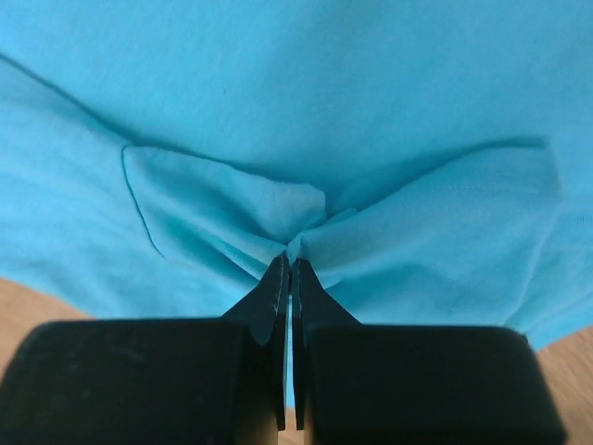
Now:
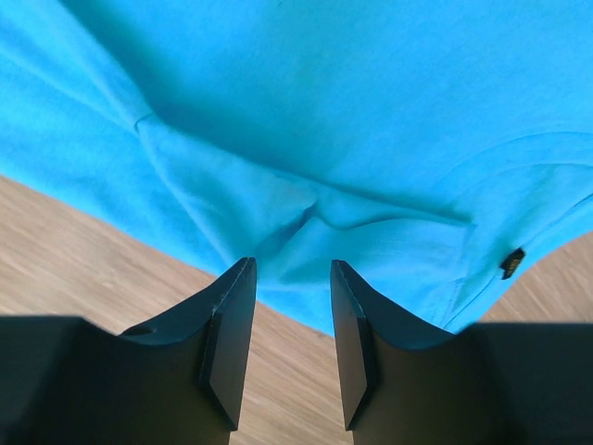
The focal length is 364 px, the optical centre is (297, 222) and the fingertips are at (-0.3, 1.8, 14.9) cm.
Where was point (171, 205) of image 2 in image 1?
[129, 288]
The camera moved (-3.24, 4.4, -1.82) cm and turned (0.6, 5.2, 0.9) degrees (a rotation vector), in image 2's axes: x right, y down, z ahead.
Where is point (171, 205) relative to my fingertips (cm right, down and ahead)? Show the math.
Same point in image 1: (129, 288)
Lens distortion: small
Corrected for the turn = (129, 288) rotated by (-0.6, -5.2, -0.9) degrees = (88, 298)
Shift in y = 298 - 205 = 93 px
Pixels from centre = 298 - 222 = 76 px
Depth = (focal length * move down - pixels from centre * move ahead) / shift = (364 * 4.4 - 76 * (-1.82)) / 93 = (1601.6 - (-138.32)) / 93 = 1739.92 / 93 = 18.7 cm
Right of the camera = (x - centre x) * depth / focal length = (171 - 297) * 18.7 / 364 = -6.5 cm
Down from the camera = (y - centre y) * depth / focal length = (205 - 222) * 18.7 / 364 = -0.9 cm
Offset = (right, down, depth) - fingertips = (-6.5, -0.9, 18.7) - (-0.3, 1.8, 14.9) = (-6.2, -2.7, 3.8) cm
If I closed now, would that point be between the fingertips? no
